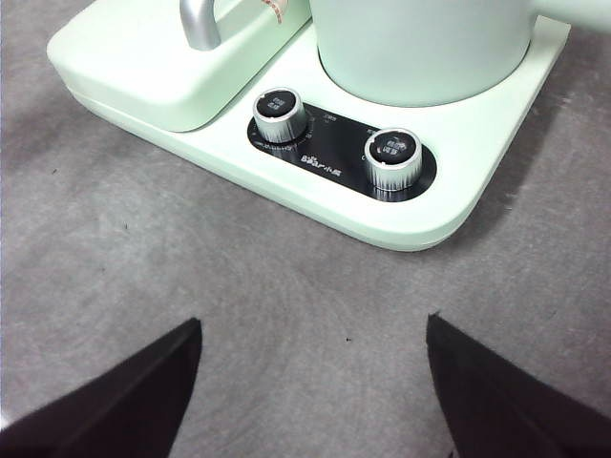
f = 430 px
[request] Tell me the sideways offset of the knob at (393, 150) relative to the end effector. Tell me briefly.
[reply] Looks like 46 mm right.
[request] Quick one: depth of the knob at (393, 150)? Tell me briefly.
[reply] Somewhere near 249 mm.
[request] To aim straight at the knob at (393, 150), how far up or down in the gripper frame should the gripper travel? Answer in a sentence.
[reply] You need 24 mm up.
